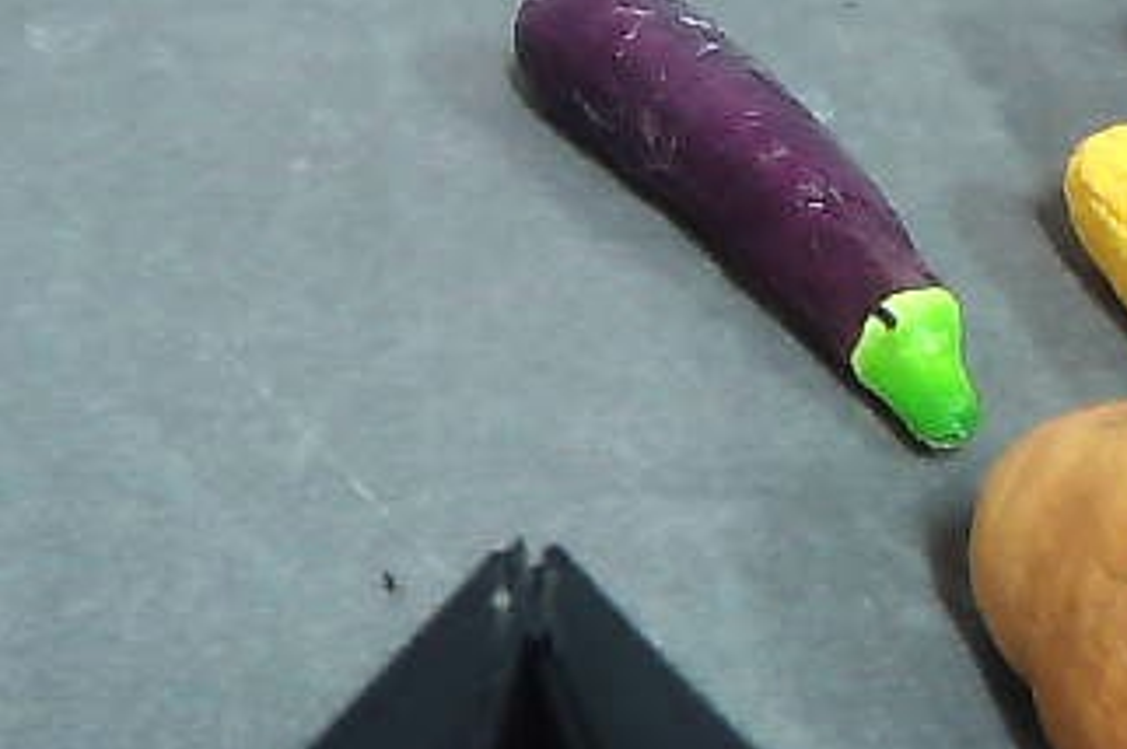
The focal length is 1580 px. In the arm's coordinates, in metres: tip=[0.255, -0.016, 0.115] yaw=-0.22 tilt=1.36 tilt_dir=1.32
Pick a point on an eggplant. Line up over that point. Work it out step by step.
Eggplant: at (736, 183)
Where the gripper would land: below the image
Error right in the image ≈ 0.058 m
Error up in the image ≈ 0.213 m
Image right, in the arm's axes = (cos(yaw), sin(yaw)) = (cos(-0.22), sin(-0.22)) = (0.976, -0.218)
Image up, in the arm's axes = (-sin(yaw), cos(yaw)) = (0.218, 0.976)
Move = error right · image right + error up · image up = 0.058 · (0.976, -0.218) + 0.213 · (0.218, 0.976) = (0.103, 0.195) m
Goal = tip + move = (0.255, -0.016) + (0.103, 0.195) = (0.358, 0.179) m
Length of the move = √(0.103² + 0.195²) = 0.221 m
Already lined up (within 0.02 m)? 0.221 ≥ 0.02, so no
